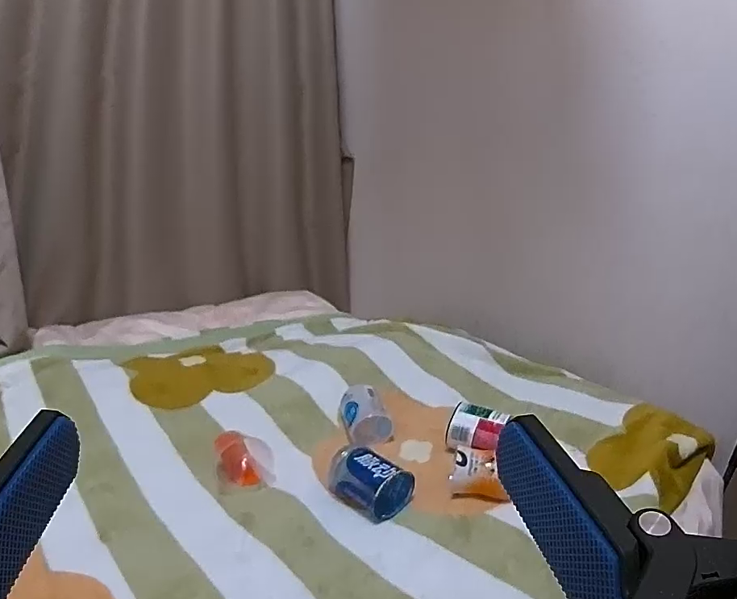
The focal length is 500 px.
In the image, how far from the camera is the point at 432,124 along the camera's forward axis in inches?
46.36

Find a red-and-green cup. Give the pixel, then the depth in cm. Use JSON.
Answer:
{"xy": [473, 426], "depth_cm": 60.3}

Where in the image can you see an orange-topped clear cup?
(241, 463)

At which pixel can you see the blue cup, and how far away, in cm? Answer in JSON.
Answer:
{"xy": [370, 483], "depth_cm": 50.9}

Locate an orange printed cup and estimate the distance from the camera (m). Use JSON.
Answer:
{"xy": [473, 475], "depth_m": 0.537}

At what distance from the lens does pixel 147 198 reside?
116.9 centimetres

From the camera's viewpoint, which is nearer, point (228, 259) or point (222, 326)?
point (222, 326)

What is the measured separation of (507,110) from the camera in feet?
3.289

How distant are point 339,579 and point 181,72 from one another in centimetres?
124.5

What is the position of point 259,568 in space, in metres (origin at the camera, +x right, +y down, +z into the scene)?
(-0.095, 0.256, 0.416)

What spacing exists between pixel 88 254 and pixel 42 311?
18.7 cm

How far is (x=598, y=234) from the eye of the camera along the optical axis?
2.905 feet

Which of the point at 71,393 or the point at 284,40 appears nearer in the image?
the point at 71,393

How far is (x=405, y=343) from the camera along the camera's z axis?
2.973ft

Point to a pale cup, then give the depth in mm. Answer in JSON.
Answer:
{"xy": [366, 414], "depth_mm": 666}

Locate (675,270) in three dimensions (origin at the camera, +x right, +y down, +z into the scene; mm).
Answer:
(550, -47, 767)

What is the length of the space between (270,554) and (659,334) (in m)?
0.750

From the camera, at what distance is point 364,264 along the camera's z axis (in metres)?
1.478

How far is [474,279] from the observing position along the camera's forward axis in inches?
45.43

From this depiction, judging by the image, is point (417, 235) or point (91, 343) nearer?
point (91, 343)

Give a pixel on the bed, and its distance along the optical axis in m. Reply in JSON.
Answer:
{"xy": [260, 594], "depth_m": 0.381}

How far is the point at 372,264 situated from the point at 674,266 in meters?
0.868

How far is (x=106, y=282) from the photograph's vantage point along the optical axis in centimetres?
113.3
